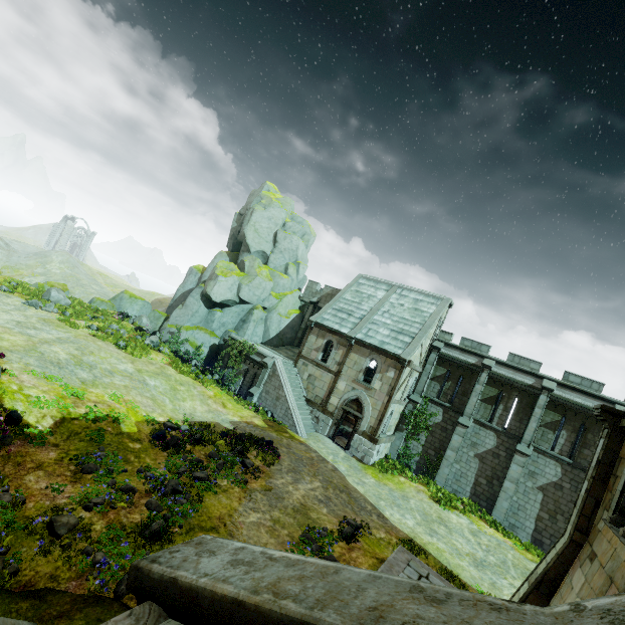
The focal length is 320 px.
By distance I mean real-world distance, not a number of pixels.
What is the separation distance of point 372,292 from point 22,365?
22.8 m

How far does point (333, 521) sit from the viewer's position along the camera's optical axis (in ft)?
43.2

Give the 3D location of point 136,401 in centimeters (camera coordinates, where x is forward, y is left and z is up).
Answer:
(1550, 847, -429)

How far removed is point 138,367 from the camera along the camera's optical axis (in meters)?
18.7

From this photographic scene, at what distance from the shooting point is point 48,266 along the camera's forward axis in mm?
58048

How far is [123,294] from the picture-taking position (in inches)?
1144

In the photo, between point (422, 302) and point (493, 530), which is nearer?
point (493, 530)

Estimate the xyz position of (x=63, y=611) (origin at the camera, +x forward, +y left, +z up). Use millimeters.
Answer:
(6011, 4648, -5596)

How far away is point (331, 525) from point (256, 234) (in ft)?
89.9

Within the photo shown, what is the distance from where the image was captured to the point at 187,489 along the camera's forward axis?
1119 centimetres

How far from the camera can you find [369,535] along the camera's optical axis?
13320 mm

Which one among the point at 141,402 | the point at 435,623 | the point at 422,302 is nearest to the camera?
the point at 435,623

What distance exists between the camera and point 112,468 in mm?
10387

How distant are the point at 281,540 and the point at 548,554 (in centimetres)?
762

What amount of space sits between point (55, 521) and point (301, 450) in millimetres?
13189

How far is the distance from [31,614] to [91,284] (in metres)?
67.0

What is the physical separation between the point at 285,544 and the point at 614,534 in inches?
343

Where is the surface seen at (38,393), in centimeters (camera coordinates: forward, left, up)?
(1145, 970, -287)

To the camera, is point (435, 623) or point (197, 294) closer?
point (435, 623)

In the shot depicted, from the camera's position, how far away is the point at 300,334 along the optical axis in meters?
32.4

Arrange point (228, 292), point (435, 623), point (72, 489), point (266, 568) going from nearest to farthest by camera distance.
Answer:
point (435, 623), point (266, 568), point (72, 489), point (228, 292)

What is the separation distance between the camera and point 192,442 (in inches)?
559

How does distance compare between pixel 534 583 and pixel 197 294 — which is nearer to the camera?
pixel 534 583
